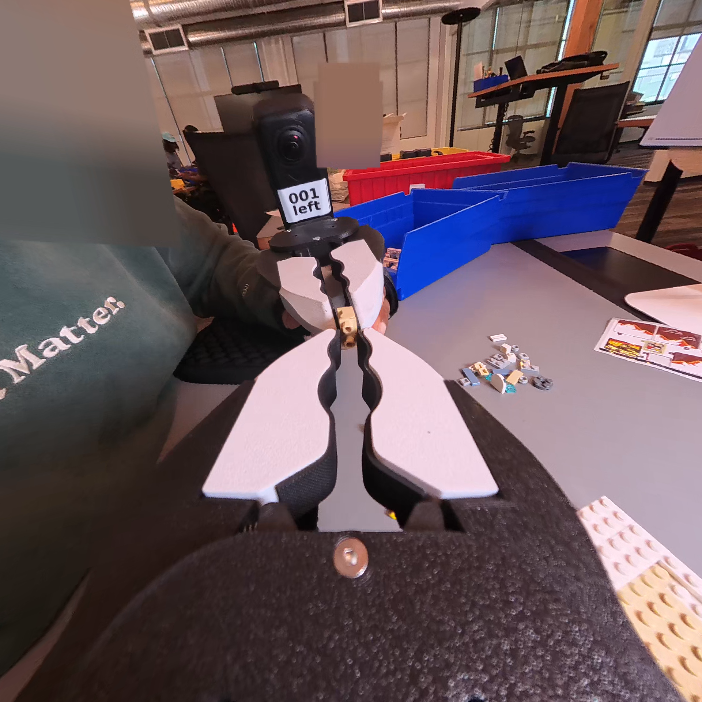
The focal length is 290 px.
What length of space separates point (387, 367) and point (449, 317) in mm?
322

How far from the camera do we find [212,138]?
106.6 cm

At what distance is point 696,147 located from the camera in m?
0.304

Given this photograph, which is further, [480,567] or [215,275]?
[215,275]

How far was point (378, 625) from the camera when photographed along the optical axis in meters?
0.042

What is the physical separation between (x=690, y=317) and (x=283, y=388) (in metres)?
0.472

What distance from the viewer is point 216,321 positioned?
0.419 metres

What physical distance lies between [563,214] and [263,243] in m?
0.658

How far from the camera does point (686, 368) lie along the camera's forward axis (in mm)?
277

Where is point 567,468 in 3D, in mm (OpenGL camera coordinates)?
(157, -85, -213)

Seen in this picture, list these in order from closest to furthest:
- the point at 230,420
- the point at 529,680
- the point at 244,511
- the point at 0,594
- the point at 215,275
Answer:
the point at 529,680 → the point at 244,511 → the point at 230,420 → the point at 0,594 → the point at 215,275

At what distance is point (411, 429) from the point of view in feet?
0.256

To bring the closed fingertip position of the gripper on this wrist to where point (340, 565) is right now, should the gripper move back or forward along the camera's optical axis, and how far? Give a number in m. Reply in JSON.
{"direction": "back", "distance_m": 0.094}

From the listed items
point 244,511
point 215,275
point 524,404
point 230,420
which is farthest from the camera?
point 215,275

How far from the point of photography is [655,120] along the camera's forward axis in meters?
0.335

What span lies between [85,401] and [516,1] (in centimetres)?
773.2

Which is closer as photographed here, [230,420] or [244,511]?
[244,511]

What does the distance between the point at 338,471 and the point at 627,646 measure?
0.657ft

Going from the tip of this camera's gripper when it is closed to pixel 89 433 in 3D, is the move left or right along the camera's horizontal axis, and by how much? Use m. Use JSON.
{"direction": "left", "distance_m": 0.179}

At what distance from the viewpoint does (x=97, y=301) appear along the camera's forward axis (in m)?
0.219

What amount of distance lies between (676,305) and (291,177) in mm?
461

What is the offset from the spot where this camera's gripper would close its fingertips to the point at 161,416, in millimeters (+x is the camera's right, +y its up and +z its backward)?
(-179, -71, -135)

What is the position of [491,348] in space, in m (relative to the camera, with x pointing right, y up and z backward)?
(0.159, 0.003, -0.332)

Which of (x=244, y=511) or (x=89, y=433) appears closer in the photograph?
(x=244, y=511)

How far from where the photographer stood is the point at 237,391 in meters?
0.091

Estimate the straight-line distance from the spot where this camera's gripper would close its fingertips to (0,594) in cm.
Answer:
22.3

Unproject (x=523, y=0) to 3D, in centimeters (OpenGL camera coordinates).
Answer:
(274.2, 557.9, -468.4)
